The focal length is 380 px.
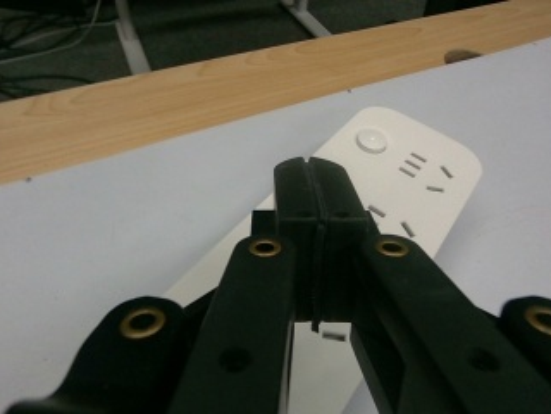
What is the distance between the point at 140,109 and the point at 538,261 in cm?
25.8

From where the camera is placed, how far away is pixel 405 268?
7.1 centimetres

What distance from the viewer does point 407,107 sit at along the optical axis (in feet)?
0.839

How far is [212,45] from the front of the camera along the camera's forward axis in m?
1.493

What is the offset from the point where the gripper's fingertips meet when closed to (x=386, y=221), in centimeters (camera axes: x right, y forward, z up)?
(3.9, 4.4, -1.1)

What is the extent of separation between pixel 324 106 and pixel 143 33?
1.532 m

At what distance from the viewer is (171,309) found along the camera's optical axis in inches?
2.52

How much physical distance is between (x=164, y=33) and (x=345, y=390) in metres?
1.680

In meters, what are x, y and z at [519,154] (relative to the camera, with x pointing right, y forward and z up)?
(0.157, 0.237, 0.034)

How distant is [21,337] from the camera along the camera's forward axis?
145 millimetres

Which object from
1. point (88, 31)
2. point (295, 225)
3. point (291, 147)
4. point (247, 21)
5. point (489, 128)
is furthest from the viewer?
point (247, 21)

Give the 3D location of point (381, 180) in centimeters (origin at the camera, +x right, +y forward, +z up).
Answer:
(4.7, 16.6, 1.2)

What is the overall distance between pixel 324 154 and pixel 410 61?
21.1 cm

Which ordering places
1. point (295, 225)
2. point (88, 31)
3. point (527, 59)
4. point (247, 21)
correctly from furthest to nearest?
point (247, 21) → point (88, 31) → point (527, 59) → point (295, 225)

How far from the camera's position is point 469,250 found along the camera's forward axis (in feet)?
0.619

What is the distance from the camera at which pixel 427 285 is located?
0.215 feet

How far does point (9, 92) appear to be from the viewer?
4.028 feet

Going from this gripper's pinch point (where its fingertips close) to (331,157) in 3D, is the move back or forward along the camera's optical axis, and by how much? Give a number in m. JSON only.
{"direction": "forward", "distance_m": 0.065}

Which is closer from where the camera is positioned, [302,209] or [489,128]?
[302,209]

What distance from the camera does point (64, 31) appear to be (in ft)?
4.831

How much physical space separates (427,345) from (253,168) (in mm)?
164

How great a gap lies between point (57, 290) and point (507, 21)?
473 mm

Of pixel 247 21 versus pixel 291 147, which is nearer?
pixel 291 147

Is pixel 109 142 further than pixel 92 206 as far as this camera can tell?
Yes

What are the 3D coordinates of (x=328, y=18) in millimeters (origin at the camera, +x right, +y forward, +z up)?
(241, 1704, 865)

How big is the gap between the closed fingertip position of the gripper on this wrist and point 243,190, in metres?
0.093

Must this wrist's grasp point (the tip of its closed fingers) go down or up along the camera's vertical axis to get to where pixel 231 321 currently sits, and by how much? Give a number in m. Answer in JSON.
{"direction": "down", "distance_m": 0.022}
